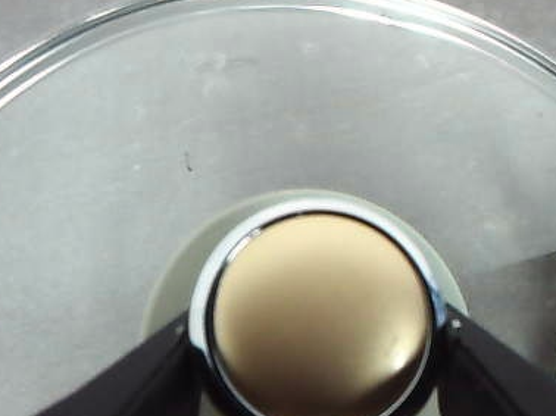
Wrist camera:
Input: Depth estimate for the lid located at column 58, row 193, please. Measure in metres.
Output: Its depth is about 0.453 m.
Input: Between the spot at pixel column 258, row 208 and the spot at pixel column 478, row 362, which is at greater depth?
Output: The spot at pixel column 258, row 208 sits farther back.
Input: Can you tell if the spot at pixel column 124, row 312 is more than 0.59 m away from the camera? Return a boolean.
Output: False
